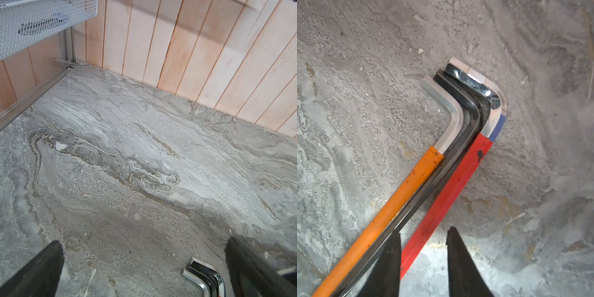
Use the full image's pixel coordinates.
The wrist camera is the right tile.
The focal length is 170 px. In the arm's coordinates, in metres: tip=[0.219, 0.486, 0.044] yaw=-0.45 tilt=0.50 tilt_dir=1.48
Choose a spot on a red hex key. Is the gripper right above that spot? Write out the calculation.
Red hex key: at (455, 181)
Spot straight below the gripper: (425, 221)
Gap right in the picture ≈ 0.020 m
Gap up in the picture ≈ 0.027 m
Picture right, in the arm's axes = (cos(yaw), sin(yaw)) = (cos(-0.45), sin(-0.45)) = (0.900, -0.435)
Picture up, in the arm's axes = (-sin(yaw), cos(yaw)) = (0.435, 0.900)
Move = gap right · picture right + gap up · picture up = 0.020 · (0.900, -0.435) + 0.027 · (0.435, 0.900) = (0.030, 0.016) m
New position = tip + move = (0.219, 0.486) + (0.030, 0.016) = (0.249, 0.502) m
Distance to move = √(0.030² + 0.016²) = 0.034 m
Lined up (within 0.02 m)? 0.034 ≥ 0.02, so no
